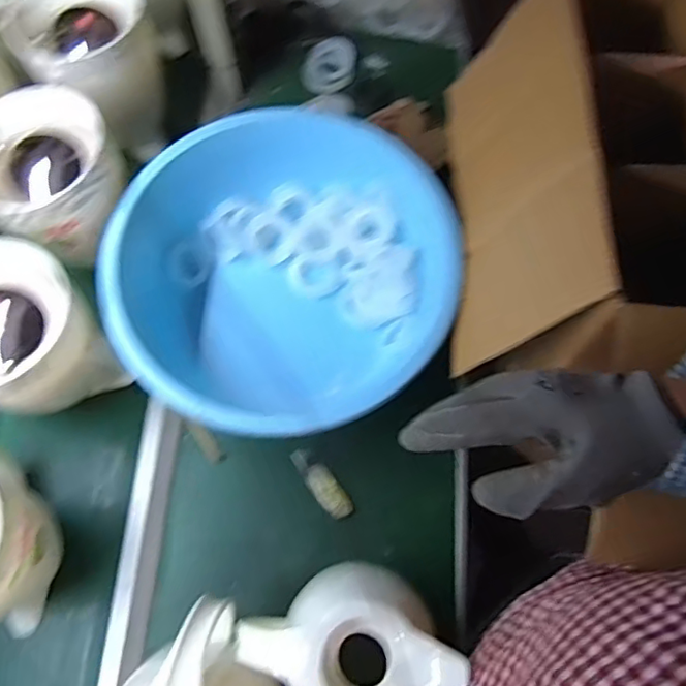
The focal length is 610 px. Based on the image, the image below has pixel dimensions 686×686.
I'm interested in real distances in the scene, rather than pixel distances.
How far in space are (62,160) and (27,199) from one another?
0.210 feet

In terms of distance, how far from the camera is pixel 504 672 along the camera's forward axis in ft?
1.278

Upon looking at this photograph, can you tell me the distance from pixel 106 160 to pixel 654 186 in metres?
0.550

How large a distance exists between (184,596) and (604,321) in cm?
50.5

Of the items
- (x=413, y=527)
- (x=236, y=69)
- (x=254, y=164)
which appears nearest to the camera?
(x=413, y=527)

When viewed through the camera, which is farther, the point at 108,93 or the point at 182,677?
the point at 108,93

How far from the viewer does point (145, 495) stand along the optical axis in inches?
27.15

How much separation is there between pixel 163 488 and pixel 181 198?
1.112 ft

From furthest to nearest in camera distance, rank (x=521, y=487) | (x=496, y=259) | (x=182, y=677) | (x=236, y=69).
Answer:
(x=236, y=69), (x=496, y=259), (x=182, y=677), (x=521, y=487)

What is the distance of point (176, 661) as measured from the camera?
1.544 ft

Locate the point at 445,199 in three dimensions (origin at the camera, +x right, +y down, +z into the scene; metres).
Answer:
(0.113, -0.157, 0.668)

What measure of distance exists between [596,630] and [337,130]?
22.83 inches

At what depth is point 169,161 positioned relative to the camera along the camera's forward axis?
0.701 meters

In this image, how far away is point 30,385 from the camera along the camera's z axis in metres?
0.580

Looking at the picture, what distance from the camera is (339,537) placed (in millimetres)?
683

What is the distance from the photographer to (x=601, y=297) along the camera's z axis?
0.449 meters

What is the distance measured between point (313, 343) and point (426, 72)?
18.22 inches

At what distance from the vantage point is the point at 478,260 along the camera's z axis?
0.620 metres

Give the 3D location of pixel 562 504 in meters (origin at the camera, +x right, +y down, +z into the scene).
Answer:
(0.123, 0.090, 0.340)

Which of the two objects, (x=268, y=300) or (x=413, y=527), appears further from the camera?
(x=268, y=300)

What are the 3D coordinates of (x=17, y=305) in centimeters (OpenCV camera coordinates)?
(-33.2, -3.8, 62.0)

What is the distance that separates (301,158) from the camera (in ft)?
2.467

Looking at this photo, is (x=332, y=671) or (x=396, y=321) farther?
(x=396, y=321)
